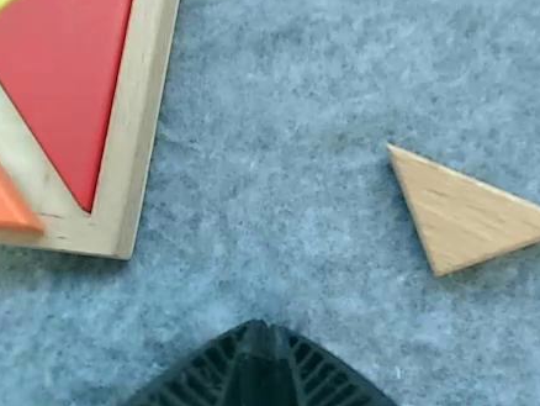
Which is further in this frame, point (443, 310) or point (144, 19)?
point (144, 19)

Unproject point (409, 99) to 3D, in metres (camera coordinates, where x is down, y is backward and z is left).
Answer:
(-0.026, -0.142, -0.036)

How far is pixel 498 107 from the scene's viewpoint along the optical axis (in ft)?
0.446

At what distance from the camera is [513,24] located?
14.0 cm

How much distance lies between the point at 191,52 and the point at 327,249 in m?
0.070

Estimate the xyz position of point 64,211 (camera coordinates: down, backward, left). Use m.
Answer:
(0.003, -0.158, 0.057)

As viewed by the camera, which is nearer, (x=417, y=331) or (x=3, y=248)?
(x=417, y=331)

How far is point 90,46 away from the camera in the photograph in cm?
16.1

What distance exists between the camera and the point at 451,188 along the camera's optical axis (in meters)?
0.127

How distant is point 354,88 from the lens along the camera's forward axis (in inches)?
5.76

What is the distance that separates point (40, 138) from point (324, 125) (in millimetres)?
78

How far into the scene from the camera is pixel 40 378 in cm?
14.8

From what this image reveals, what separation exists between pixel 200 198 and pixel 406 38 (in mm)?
69

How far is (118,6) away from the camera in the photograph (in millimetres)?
162

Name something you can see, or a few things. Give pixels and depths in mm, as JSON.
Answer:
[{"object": "plain wooden triangle", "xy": [472, 212], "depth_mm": 125}]

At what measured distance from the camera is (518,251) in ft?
0.423

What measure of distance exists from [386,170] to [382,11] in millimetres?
44
